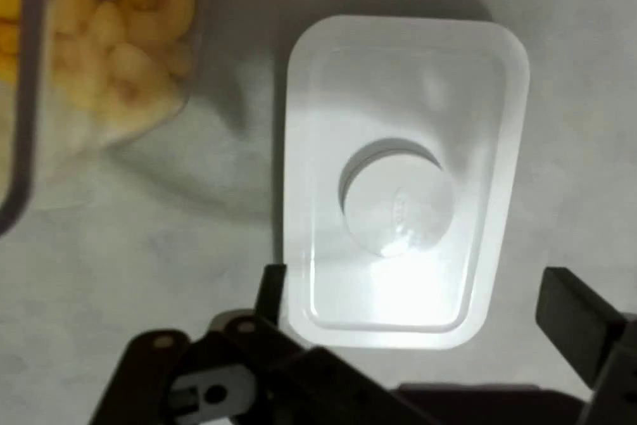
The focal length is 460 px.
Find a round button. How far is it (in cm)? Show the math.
Pixel: (398, 191)
Endpoints: (344, 215), (452, 191)
Span in pixels = √((452 − 344)² + (215 − 191)²) = 111 px
True span ≈ 5.9 cm
Distance = focal length × true span / span in pixels = 460 × 5.9 / 111 = 24.5 cm
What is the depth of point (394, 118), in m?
0.234
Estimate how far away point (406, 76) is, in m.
0.227
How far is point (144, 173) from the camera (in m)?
0.243
